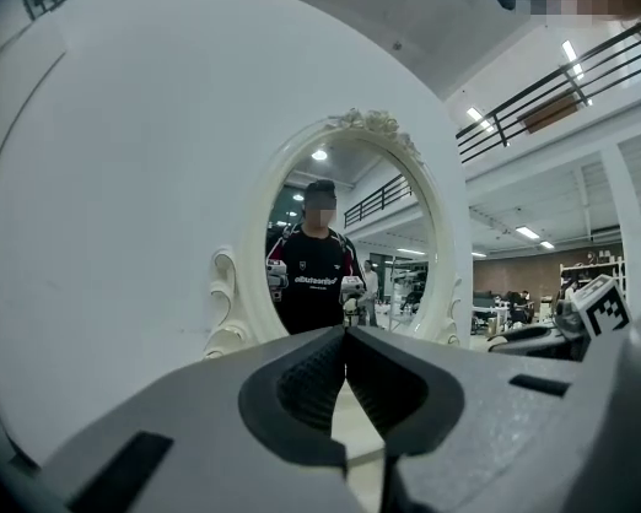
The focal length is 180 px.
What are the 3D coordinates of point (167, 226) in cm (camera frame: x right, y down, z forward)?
(-29.4, -5.1, 30.4)

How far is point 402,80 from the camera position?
1.761 ft

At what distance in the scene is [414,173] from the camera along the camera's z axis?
0.459m

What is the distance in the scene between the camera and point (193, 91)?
11.95 inches

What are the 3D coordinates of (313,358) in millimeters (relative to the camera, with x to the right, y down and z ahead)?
(-4, 48, 82)

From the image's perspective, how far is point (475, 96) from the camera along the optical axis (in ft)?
8.283

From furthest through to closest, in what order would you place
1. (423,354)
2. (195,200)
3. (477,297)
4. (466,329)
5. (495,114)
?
1. (477,297)
2. (495,114)
3. (466,329)
4. (195,200)
5. (423,354)

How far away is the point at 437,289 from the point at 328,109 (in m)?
0.565

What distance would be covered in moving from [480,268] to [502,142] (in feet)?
15.619

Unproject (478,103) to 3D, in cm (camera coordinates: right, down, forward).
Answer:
(380.7, -371.3, 268.0)

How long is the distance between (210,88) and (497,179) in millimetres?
2938

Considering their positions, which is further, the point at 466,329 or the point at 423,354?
the point at 466,329

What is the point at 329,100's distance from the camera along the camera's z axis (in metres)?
0.396

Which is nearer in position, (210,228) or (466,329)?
(210,228)

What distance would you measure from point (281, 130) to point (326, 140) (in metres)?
0.103

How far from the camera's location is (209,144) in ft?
1.054

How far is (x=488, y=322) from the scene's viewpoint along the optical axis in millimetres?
3486

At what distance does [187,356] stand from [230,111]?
52.1cm

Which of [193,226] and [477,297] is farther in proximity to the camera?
[477,297]

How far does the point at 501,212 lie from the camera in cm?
251.9

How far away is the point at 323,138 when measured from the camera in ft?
1.218

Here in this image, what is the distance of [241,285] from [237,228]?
0.103 metres

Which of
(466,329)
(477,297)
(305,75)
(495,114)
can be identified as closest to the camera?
(305,75)
